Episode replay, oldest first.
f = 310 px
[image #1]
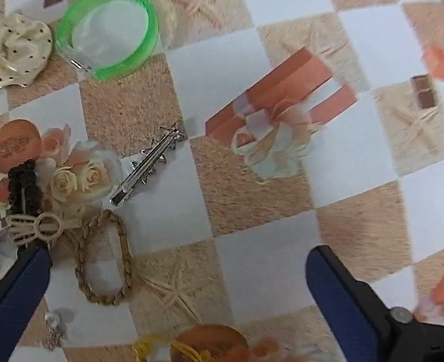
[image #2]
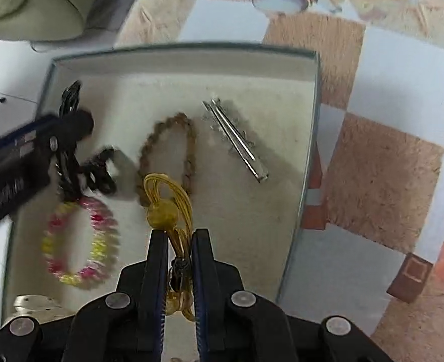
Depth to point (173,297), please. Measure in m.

0.126 m

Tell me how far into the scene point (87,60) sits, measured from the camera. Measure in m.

0.214 m

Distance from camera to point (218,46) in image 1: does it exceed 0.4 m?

nope

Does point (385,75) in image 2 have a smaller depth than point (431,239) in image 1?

yep

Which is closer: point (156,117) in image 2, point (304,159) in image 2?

point (304,159) in image 2

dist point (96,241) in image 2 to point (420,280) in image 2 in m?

0.214 m

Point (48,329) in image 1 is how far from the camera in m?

0.192 m

